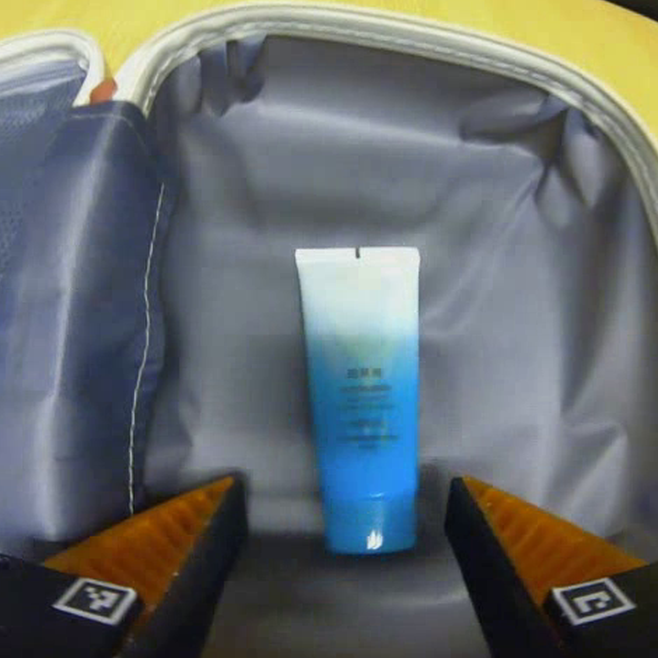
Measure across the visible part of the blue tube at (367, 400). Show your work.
Actual size: about 3.8 cm
Edge pixels: (308, 400), (420, 400)
Size in pixels = 420 - 308 = 112 px
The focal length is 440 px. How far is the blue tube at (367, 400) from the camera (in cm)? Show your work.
Distance from the camera = focal length * actual size / size in pixels = 440 * 3.8 / 112 = 14.9 cm
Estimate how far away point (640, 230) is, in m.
0.150
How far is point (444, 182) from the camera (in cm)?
19.1
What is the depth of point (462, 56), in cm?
15.0
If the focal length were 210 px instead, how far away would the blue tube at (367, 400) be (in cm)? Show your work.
Distance from the camera = focal length * actual size / size in pixels = 210 * 3.8 / 112 = 7.1 cm
